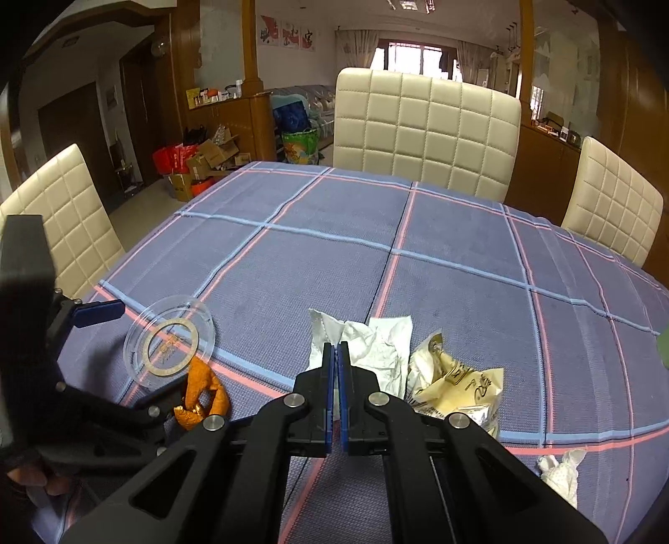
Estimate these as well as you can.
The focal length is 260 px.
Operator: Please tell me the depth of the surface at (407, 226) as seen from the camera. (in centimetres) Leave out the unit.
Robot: 29
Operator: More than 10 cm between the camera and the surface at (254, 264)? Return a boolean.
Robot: True
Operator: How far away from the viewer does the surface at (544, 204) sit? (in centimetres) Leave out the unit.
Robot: 129
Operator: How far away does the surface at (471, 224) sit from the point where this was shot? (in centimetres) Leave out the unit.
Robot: 30
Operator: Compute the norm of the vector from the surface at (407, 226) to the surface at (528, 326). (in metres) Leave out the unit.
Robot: 0.17
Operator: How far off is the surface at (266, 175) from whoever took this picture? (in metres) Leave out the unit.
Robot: 0.41
